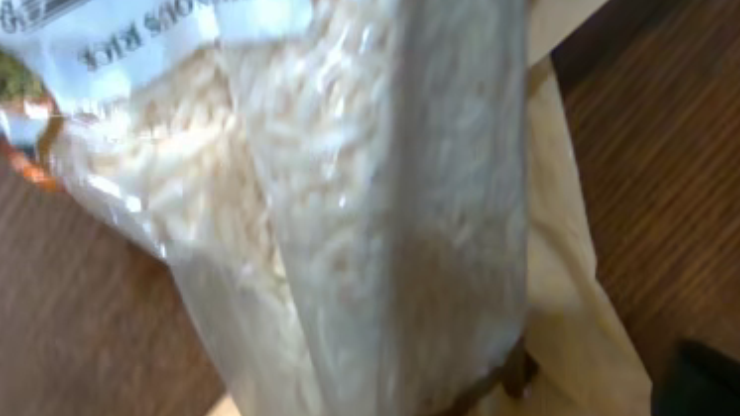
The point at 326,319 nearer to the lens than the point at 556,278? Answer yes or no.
Yes.
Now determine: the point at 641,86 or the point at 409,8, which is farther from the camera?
The point at 641,86.
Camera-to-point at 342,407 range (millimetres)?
Around 78 millimeters.
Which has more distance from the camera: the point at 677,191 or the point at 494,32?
The point at 677,191.
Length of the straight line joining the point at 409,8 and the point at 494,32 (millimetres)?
Around 15 millimeters.
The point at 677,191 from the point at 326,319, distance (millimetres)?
Around 71 millimeters.
